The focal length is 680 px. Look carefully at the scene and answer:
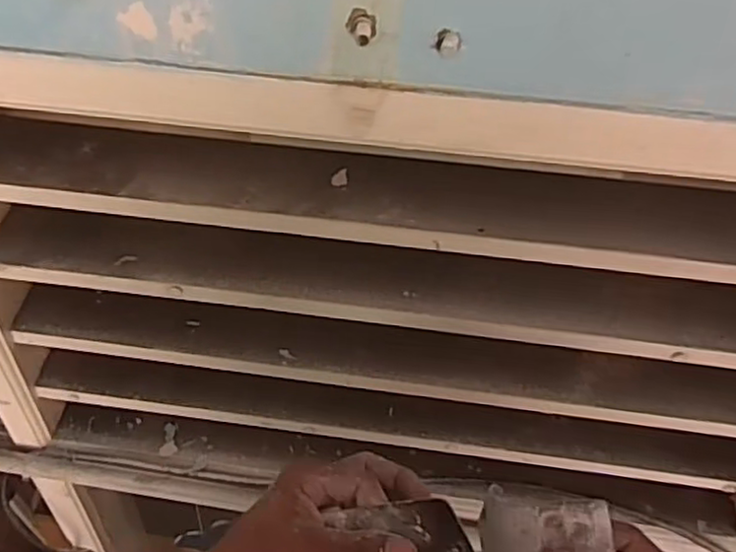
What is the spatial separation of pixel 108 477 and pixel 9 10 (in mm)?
488

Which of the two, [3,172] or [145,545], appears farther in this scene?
[145,545]

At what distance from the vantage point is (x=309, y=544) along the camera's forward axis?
39.8 centimetres

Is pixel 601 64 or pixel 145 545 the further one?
pixel 145 545

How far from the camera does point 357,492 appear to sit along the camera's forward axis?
422 millimetres

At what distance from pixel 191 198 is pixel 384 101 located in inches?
6.40

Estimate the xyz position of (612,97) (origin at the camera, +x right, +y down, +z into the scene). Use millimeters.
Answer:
(121, -88, 370)

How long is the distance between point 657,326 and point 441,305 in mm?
162

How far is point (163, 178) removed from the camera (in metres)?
0.48

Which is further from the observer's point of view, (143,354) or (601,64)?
(143,354)

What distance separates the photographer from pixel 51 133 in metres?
0.51

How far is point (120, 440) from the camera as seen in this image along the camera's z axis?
0.70m

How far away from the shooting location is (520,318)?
21.64 inches

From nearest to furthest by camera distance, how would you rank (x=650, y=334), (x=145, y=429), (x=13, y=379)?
1. (x=650, y=334)
2. (x=13, y=379)
3. (x=145, y=429)

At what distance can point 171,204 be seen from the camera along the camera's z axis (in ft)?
1.52

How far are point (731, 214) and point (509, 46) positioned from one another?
33.0 centimetres

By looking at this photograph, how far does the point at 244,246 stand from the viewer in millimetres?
550

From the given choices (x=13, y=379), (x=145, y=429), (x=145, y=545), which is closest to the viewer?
(x=13, y=379)

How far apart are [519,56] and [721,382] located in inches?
14.74

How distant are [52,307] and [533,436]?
18.75 inches

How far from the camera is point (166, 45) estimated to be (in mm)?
363

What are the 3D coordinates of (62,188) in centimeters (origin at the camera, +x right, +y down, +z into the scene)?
(-21.8, -6.2, 46.9)

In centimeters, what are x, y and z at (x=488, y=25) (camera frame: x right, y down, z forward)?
(5.6, -11.9, 34.7)
